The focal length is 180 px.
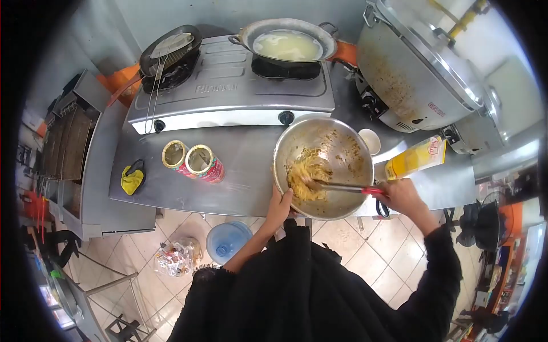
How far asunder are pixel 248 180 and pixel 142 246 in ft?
4.535

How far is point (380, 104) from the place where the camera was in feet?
1.575

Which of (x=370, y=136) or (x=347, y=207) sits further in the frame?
(x=370, y=136)

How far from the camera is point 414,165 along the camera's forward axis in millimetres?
444

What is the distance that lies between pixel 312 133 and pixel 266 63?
10.24 inches

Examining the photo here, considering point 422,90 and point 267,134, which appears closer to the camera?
point 422,90

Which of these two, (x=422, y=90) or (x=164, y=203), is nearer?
(x=422, y=90)

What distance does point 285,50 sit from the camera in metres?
0.414

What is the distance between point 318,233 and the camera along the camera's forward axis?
1.319 meters

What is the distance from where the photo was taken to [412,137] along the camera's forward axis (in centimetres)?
59.4

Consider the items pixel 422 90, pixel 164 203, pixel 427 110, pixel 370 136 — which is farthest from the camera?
pixel 370 136

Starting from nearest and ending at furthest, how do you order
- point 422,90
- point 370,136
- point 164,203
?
1. point 422,90
2. point 164,203
3. point 370,136

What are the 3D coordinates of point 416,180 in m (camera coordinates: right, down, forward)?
(0.591, 0.013, 0.613)

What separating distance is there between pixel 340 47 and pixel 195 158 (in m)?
0.792

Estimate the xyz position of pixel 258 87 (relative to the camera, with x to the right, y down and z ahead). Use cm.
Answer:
(-7.0, -25.6, 44.8)

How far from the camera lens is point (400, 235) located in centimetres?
132.5

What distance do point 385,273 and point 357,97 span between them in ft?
4.729

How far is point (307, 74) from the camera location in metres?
0.458

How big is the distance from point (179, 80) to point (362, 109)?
2.220ft

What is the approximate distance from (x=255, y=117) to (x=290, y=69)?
18.3 cm

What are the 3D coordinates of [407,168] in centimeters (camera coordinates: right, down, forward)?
(40.9, -3.2, 47.1)

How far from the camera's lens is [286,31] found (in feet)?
1.412

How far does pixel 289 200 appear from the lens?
39.3 centimetres
